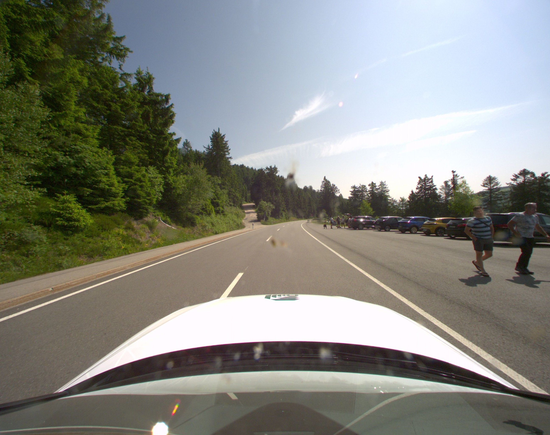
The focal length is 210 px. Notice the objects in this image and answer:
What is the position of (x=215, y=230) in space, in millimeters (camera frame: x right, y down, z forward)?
(-6946, 1559, 22586)

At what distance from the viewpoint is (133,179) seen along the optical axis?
14.1 meters

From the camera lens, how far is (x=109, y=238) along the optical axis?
10.0 meters

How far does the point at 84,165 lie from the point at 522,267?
17.9m

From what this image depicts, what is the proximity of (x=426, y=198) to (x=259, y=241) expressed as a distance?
87528 mm

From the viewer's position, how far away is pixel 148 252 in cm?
979

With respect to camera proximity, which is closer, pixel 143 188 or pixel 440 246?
pixel 440 246

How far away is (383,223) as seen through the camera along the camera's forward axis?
2178 cm

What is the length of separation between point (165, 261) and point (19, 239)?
4626 millimetres

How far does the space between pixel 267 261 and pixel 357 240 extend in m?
7.68

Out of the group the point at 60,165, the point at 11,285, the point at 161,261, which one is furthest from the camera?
the point at 60,165

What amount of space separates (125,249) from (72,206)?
271 cm

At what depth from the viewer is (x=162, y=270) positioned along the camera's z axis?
639 centimetres

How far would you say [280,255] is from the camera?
27.0ft

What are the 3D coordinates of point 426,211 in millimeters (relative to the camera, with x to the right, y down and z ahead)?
(55806, -1725, 77762)

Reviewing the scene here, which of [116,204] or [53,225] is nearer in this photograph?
[53,225]

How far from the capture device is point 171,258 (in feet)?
27.3

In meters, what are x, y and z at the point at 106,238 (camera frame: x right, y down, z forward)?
(-8.32, 1.05, 9.95)

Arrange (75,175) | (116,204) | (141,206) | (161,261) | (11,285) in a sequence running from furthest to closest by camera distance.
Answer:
(141,206), (116,204), (75,175), (161,261), (11,285)

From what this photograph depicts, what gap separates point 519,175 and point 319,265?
282ft

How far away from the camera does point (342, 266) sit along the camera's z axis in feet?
20.4

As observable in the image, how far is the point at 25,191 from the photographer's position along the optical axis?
6508mm

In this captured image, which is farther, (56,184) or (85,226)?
(56,184)
